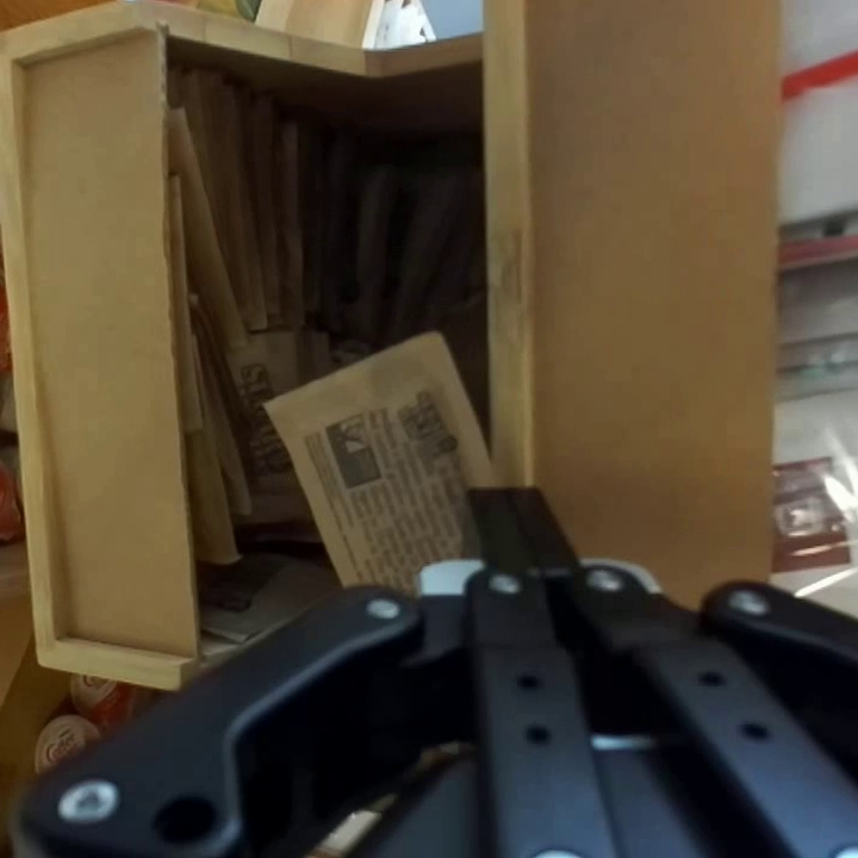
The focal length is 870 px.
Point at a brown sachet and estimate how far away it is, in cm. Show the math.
Pixel: (375, 440)
Endpoints: (310, 508), (481, 435)
Size in the image = √((481 - 310)² + (508 - 435)²) = 186 px
Physical size ≈ 4.0 cm
Depth = focal length · physical size / size in the image = 870 · 4.0 / 186 = 18.7 cm
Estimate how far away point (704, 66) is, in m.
0.15
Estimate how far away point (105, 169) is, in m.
0.21
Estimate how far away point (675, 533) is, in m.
0.16
